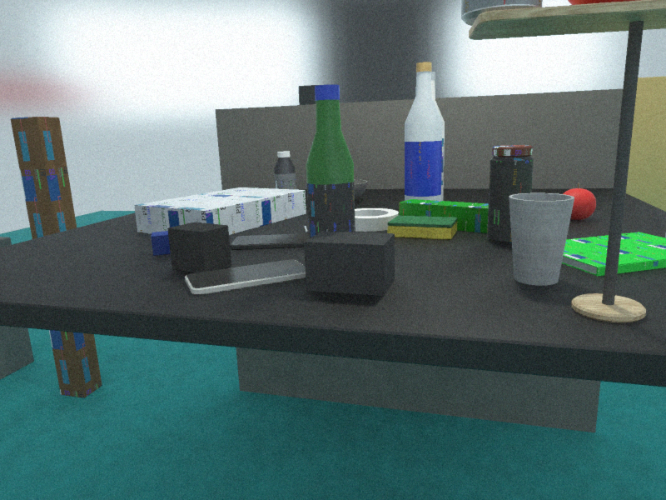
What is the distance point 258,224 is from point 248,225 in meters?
0.029

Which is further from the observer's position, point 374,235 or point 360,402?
point 360,402

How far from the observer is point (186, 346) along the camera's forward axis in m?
2.210

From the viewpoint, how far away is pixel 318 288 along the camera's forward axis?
1.856 feet

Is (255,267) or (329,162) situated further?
(255,267)

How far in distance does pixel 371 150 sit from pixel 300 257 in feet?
2.717

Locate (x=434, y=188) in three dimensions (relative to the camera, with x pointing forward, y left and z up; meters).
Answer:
(1.008, -0.206, 0.125)

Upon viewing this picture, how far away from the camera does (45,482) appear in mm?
1366

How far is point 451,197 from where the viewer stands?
1258mm

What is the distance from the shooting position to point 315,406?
1.693 m

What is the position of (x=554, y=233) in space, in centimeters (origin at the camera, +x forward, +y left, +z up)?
(53.8, -24.1, 1.8)

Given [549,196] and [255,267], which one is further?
[255,267]

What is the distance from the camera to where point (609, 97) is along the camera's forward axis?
127.8cm

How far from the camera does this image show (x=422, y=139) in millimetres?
982

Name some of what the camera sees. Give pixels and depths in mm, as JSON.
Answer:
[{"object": "sponge", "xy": [423, 227], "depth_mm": 807}, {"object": "box", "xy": [222, 209], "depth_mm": 876}, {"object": "bottle", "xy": [285, 172], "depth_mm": 1210}]

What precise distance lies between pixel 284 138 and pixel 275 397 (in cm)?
89.8

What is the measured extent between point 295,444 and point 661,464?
3.335 ft

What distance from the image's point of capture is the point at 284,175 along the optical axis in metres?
1.212
